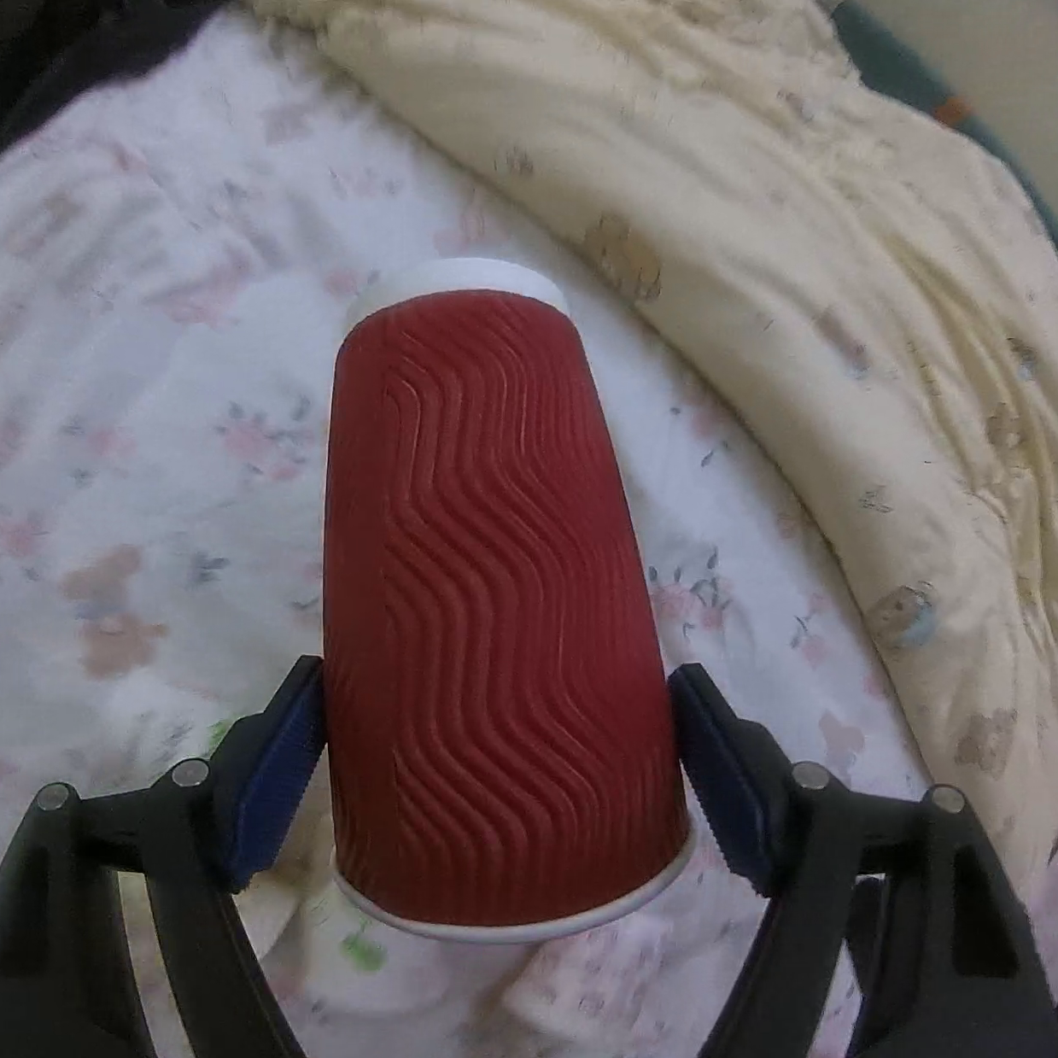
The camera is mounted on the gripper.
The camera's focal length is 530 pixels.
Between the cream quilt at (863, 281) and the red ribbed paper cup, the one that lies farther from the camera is the cream quilt.
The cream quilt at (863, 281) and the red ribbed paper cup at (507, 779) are 41.2 centimeters apart.
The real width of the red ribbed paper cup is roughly 6.4 centimeters.
